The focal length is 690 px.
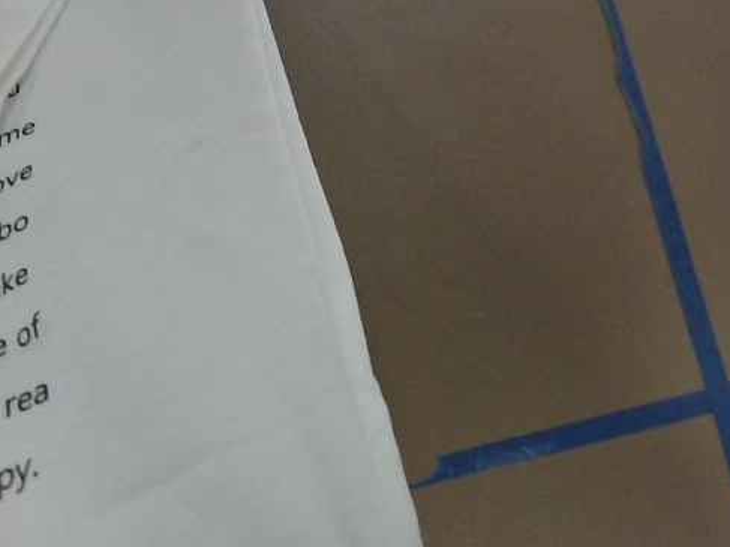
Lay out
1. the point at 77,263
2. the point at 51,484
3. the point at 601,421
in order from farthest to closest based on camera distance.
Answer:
the point at 601,421, the point at 77,263, the point at 51,484

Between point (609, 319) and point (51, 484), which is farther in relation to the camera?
point (609, 319)

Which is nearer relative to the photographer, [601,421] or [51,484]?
[51,484]

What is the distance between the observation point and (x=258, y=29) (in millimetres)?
262

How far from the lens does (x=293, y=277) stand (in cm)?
22.7

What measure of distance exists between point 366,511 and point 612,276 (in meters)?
0.165

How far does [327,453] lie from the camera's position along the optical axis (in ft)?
0.667

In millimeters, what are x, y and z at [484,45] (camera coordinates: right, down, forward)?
(53, -102, 314)

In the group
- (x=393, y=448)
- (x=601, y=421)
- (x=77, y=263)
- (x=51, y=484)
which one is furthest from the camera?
(x=601, y=421)

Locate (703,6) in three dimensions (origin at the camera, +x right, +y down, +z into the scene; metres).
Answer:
(0.153, -0.121, 0.321)

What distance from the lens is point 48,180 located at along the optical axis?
0.839 ft

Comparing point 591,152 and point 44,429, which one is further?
point 591,152

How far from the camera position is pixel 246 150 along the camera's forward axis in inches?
9.68

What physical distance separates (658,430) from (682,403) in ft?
0.051

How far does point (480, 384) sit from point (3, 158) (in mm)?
210

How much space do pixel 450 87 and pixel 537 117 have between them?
40 mm

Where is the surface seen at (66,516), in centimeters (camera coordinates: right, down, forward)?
(-9.5, 7.8, 21.7)

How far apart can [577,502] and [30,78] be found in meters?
0.278

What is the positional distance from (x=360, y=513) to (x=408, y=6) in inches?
8.84

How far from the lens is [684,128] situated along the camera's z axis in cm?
31.2

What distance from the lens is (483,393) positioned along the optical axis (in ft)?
0.955

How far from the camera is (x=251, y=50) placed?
0.848 ft

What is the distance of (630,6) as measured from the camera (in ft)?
1.049
